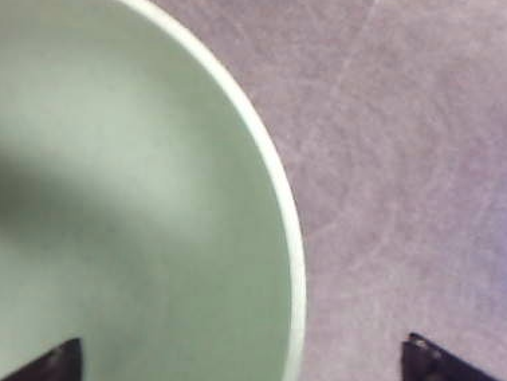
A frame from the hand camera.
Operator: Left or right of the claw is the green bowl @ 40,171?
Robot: left
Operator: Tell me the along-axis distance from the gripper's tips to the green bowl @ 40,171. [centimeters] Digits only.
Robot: 8.4
